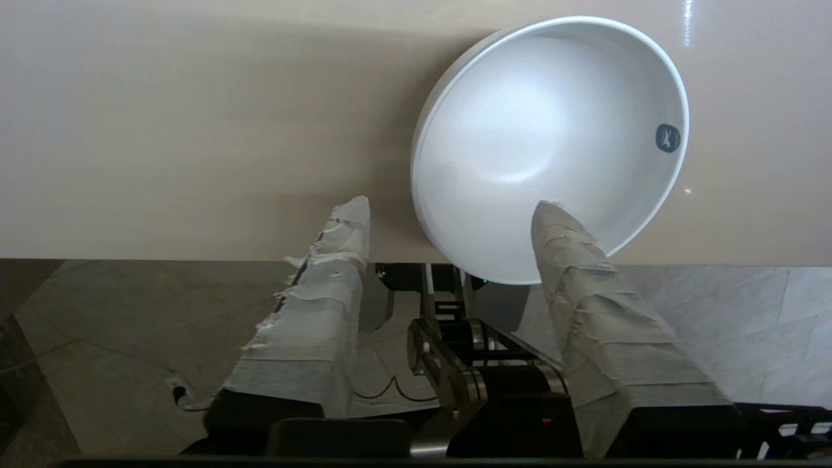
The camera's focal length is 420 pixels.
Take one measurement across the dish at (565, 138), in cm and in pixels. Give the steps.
Real size ≈ 11.1 cm
Edge pixels: (413, 199), (685, 92)
Size in pixels = √((685 - 413)² + (199 - 92)²) = 292 px
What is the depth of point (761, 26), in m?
0.21
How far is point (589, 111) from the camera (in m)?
0.20
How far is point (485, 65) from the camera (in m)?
0.19
